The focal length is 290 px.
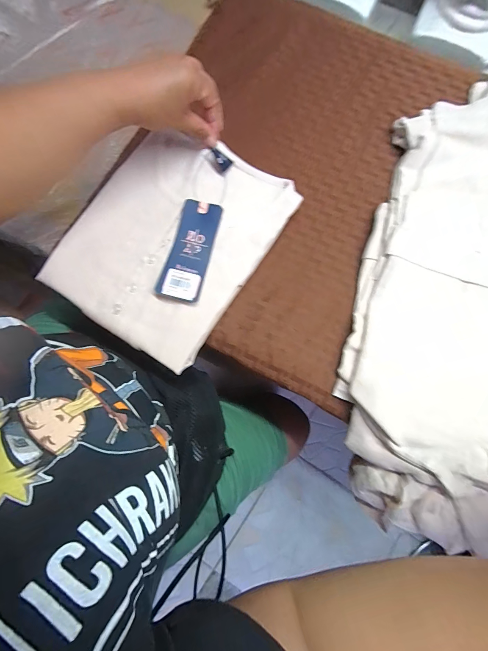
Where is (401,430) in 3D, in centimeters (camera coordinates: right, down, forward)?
(15.7, 10.5, 29.1)

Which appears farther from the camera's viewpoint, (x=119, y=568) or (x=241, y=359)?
(x=241, y=359)

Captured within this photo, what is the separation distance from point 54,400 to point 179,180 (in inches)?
10.71

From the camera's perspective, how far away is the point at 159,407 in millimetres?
350

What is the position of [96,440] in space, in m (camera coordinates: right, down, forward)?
(-0.104, 0.081, 0.204)

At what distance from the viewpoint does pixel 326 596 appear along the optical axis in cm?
22.9

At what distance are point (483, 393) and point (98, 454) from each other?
354 mm

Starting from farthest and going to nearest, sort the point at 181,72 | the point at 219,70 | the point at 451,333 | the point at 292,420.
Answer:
1. the point at 292,420
2. the point at 219,70
3. the point at 451,333
4. the point at 181,72

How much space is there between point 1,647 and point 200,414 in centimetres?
25.4

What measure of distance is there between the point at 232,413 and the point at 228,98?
0.486 m

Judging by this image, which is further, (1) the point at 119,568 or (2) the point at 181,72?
(2) the point at 181,72

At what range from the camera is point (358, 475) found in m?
0.344

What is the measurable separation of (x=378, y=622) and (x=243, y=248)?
1.113 feet

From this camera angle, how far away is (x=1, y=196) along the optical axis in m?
0.260

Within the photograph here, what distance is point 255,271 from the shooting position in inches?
14.12

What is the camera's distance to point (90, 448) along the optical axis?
19.8cm

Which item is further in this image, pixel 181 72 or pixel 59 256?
pixel 59 256

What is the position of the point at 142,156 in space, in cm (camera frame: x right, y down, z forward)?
(-12.7, -21.2, 36.5)

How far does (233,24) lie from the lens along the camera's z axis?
419mm

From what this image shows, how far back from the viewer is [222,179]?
13.73 inches

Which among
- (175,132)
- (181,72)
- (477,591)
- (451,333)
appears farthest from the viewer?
(175,132)

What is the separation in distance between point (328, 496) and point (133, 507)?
3.091ft

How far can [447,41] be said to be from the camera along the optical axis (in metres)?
0.450
